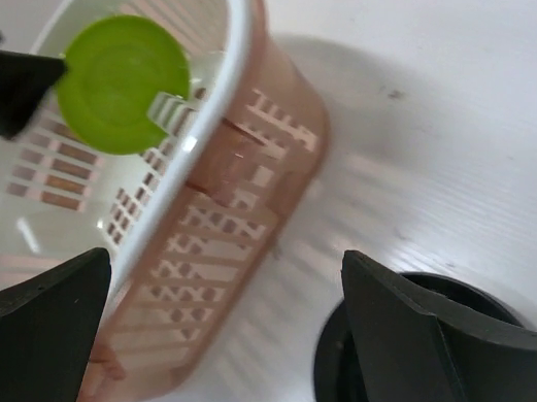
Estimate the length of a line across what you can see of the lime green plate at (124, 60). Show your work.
Real size ≈ 14.6 cm
Opposite edges: (88, 143), (154, 22)
Size in pixels = √((154 - 88)² + (143 - 22)²) = 138 px
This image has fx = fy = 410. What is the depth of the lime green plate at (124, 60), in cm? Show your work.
Distance from the camera = focal length · real size / size in pixels = 410 · 14.6 / 138 = 43.4 cm
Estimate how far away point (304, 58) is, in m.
0.41
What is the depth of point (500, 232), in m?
0.27
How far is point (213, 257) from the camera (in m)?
0.32
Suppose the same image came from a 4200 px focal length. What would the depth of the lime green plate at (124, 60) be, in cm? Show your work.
Distance from the camera = focal length · real size / size in pixels = 4200 · 14.6 / 138 = 444.3 cm
